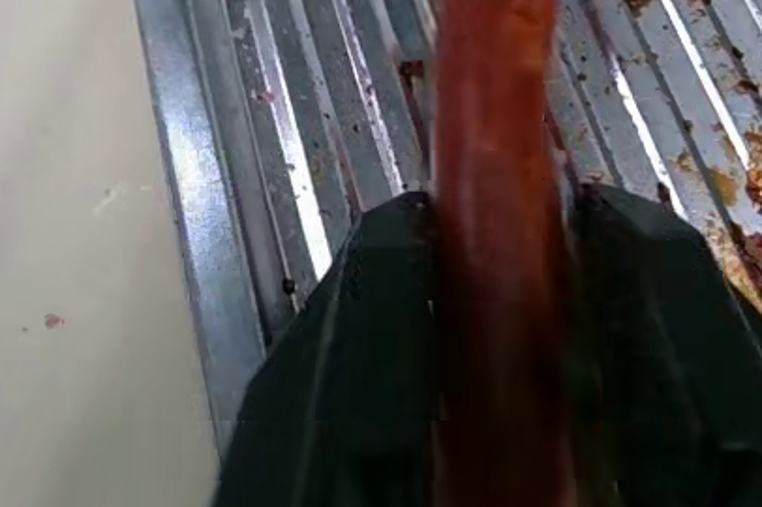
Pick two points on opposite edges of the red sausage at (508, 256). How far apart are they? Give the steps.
Actual size ~ 1.6 cm
Edge pixels: (440, 256), (567, 256)
Size in the image = 567 - 440 = 127 px
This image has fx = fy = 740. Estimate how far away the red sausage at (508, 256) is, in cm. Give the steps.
Depth = focal length * actual size / size in the image = 740 * 1.6 / 127 = 9.3 cm
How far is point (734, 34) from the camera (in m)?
0.114
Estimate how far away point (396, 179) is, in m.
0.106
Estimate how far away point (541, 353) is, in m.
0.083
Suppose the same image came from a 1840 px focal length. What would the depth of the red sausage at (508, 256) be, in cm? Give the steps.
Depth = focal length * actual size / size in the image = 1840 * 1.6 / 127 = 23.2 cm
